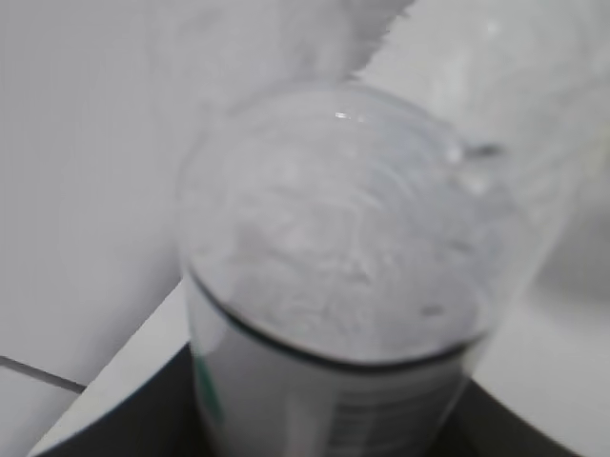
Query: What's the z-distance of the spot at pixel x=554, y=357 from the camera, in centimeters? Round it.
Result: 25 cm or so.
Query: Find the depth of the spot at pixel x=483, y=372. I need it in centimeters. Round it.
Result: Close to 26 cm.
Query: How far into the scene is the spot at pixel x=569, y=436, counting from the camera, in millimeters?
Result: Approximately 229 mm.
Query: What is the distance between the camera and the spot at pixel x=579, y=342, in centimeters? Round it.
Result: 25 cm.
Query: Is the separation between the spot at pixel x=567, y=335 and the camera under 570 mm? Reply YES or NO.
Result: YES
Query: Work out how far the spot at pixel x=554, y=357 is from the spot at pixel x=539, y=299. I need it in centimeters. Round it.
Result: I'd say 3 cm.
